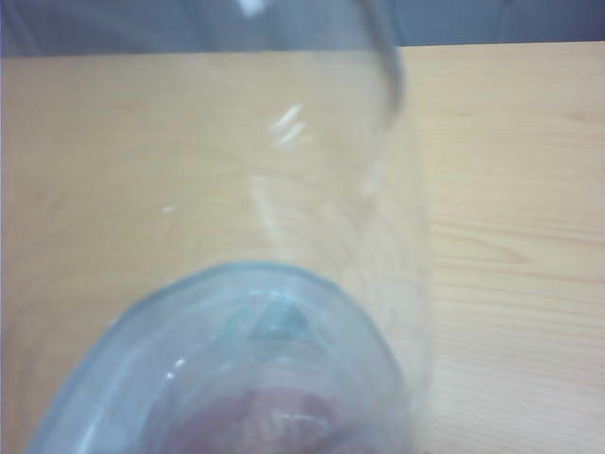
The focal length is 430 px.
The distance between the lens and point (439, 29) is one hundred fifty-eight centimetres.
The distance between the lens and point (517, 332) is twenty-two centimetres.
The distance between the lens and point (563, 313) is twenty-three centimetres.
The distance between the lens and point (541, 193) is thirty-one centimetres.
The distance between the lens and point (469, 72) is forty-eight centimetres.
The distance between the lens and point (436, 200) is thirty-two centimetres.
